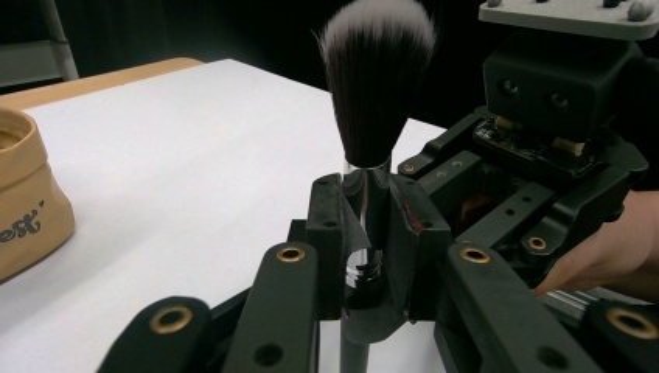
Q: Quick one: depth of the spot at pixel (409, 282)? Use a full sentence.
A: The spot at pixel (409, 282) has a depth from the camera of 7.8 cm.
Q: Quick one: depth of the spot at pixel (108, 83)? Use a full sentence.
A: Looking through the camera, the spot at pixel (108, 83) is about 46.0 cm away.
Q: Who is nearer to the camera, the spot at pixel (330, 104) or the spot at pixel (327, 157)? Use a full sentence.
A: Looking at the spot at pixel (330, 104) and the spot at pixel (327, 157), the camera sits closer to the spot at pixel (327, 157).
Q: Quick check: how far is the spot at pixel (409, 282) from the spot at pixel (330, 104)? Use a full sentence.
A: In the real scene, the spot at pixel (409, 282) and the spot at pixel (330, 104) are separated by 41.8 cm, point to point.
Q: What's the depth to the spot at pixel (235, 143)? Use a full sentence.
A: The depth of the spot at pixel (235, 143) is 35.1 cm.
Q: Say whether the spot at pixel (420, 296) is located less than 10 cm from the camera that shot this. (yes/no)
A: Yes.
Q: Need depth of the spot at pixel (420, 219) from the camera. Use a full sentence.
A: In camera coordinates, the spot at pixel (420, 219) has a depth of 7.7 cm.
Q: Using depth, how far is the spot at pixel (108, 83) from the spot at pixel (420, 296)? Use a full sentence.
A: As the crow flies, the spot at pixel (108, 83) to the spot at pixel (420, 296) is 53.2 cm.
